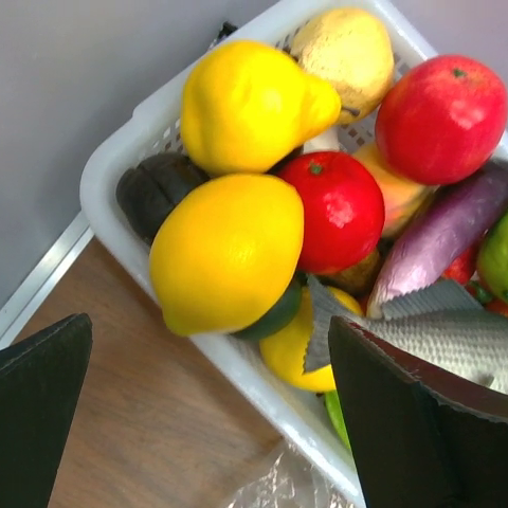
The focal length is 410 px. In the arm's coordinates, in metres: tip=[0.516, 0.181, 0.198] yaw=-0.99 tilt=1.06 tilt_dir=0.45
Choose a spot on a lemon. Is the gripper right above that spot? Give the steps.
Lemon: pixel (225, 254)
Spot straight below the gripper: (191, 329)
Offset right in the image ≈ 0.010 m
Offset up in the image ≈ 0.030 m
Image right, in the arm's axes = (cos(yaw), sin(yaw)) = (cos(-0.99), sin(-0.99)) = (0.549, -0.836)
Image up, in the arm's axes = (-sin(yaw), cos(yaw)) = (0.836, 0.549)
Move = offset right × image right + offset up × image up = 0.010 × (0.549, -0.836) + 0.030 × (0.836, 0.549) = (0.031, 0.008) m
Target = tip + move = (0.516, 0.181) + (0.031, 0.008) = (0.547, 0.189) m
Length of the move = √(0.031² + 0.008²) = 0.032 m
Lined up (within 0.02 m)? 0.032 ≥ 0.02, so no
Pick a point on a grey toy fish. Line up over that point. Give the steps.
Grey toy fish: pixel (479, 344)
Spot straight below the gripper: (191, 329)
Offset right in the image ≈ 0.181 m
Offset up in the image ≈ -0.008 m
Image right, in the arm's axes = (cos(yaw), sin(yaw)) = (cos(-0.99), sin(-0.99)) = (0.549, -0.836)
Image up, in the arm's axes = (-sin(yaw), cos(yaw)) = (0.836, 0.549)
Move = offset right × image right + offset up × image up = 0.181 × (0.549, -0.836) + (-0.008) × (0.836, 0.549) = (0.093, -0.156) m
Target = tip + move = (0.516, 0.181) + (0.093, -0.156) = (0.609, 0.025) m
Length of the move = √(0.093² + (-0.156)²) = 0.182 m
Lined up already (within 0.02 m)? 0.182 ≥ 0.02, so no
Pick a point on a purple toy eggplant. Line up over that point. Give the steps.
Purple toy eggplant: pixel (442, 233)
Spot straight below the gripper: (191, 329)
Offset right in the image ≈ 0.173 m
Offset up in the image ≈ 0.066 m
Image right, in the arm's axes = (cos(yaw), sin(yaw)) = (cos(-0.99), sin(-0.99)) = (0.549, -0.836)
Image up, in the arm's axes = (-sin(yaw), cos(yaw)) = (0.836, 0.549)
Move = offset right × image right + offset up × image up = 0.173 × (0.549, -0.836) + 0.066 × (0.836, 0.549) = (0.150, -0.108) m
Target = tip + move = (0.516, 0.181) + (0.150, -0.108) = (0.666, 0.073) m
Length of the move = √(0.150² + (-0.108)²) = 0.185 m
Lined up already (within 0.02 m)? 0.185 ≥ 0.02, so no
